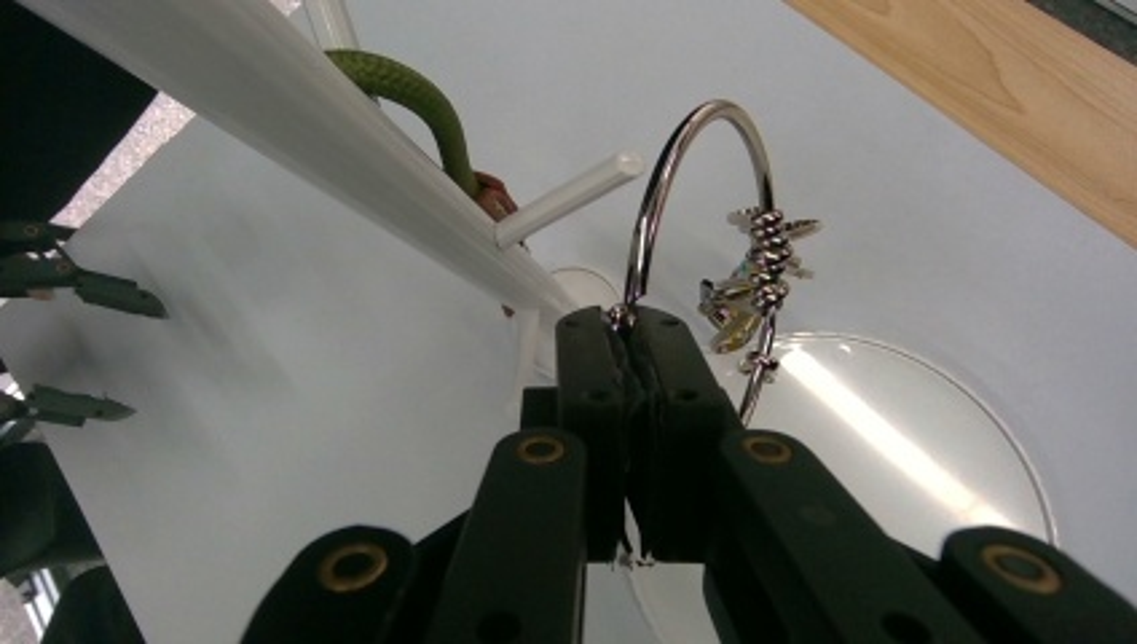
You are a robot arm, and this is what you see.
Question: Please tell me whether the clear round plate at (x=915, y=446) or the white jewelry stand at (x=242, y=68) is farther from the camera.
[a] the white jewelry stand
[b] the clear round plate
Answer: [b]

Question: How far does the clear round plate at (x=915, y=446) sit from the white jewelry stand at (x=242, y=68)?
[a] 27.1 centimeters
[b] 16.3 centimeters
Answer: [a]

